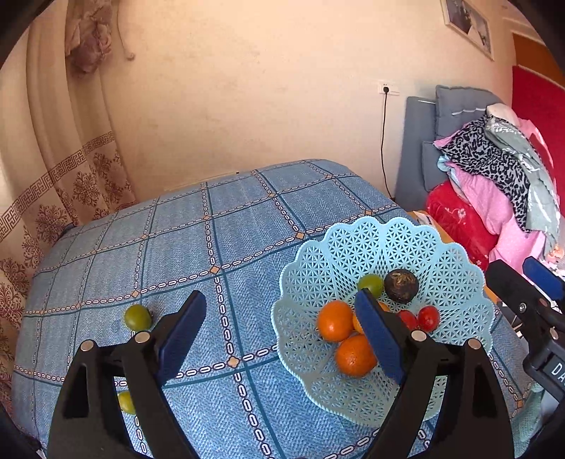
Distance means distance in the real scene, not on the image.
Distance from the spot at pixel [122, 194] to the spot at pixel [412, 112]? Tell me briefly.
That's roughly 179.1 cm.
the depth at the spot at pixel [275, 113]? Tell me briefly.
97.5 cm, roughly.
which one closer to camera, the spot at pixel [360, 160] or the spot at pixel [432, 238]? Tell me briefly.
The spot at pixel [432, 238] is closest.
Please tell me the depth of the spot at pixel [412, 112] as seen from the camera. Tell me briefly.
106.2 cm, roughly.
